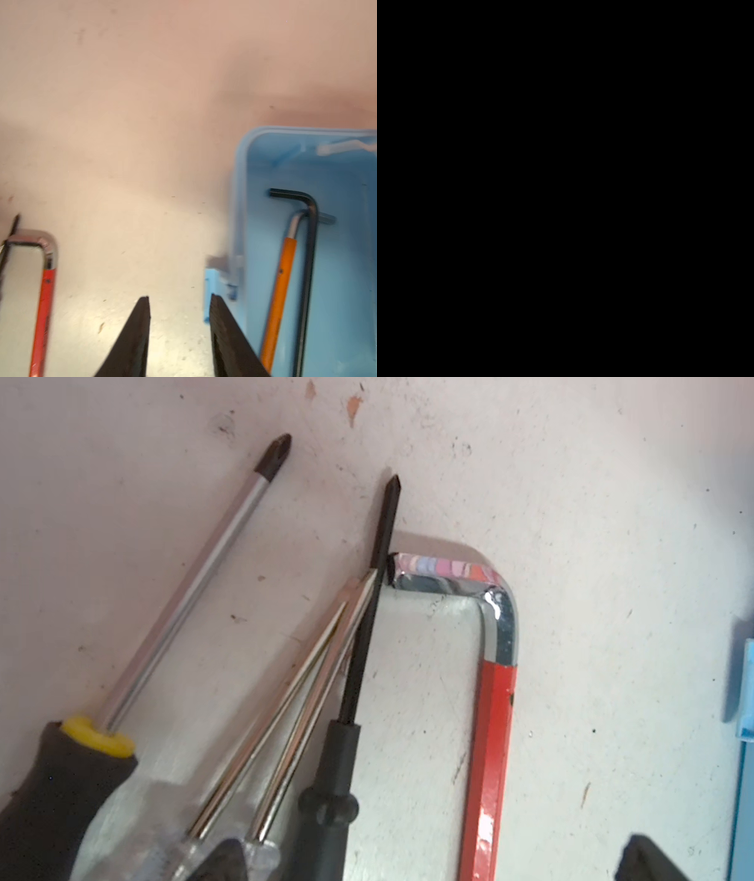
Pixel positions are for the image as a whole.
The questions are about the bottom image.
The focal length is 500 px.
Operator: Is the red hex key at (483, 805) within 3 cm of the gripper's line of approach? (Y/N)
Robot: N.
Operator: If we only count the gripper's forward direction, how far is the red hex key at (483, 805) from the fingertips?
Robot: Estimated 2.2 in.
